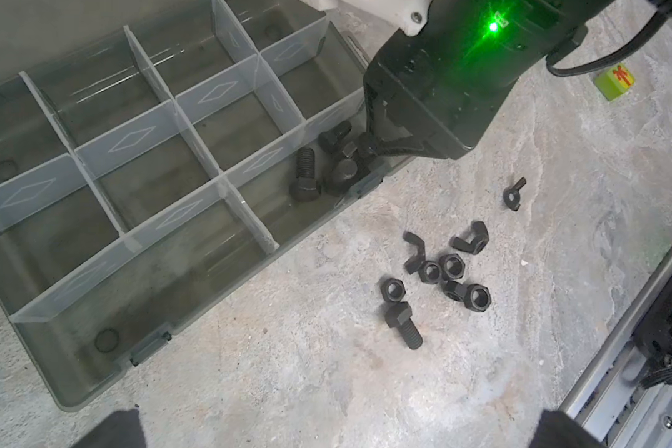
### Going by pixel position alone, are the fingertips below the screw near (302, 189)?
Yes.

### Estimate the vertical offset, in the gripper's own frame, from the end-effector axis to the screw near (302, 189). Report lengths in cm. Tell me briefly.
You'd move 6.8 centimetres down.

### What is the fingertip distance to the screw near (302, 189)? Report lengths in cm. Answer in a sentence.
The separation between the fingertips and the screw near (302, 189) measures 25.1 centimetres.

